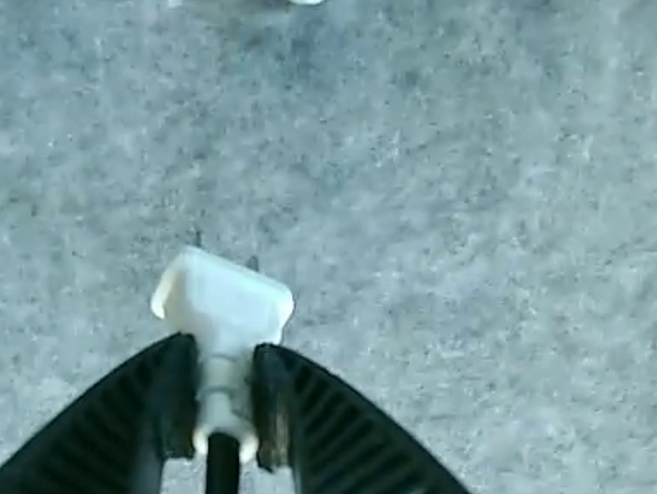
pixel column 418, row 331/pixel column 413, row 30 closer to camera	pixel column 413, row 30
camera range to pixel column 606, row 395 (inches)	12.0
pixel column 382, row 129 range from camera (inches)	9.0
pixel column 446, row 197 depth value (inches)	9.7
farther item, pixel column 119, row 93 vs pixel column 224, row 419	pixel column 119, row 93
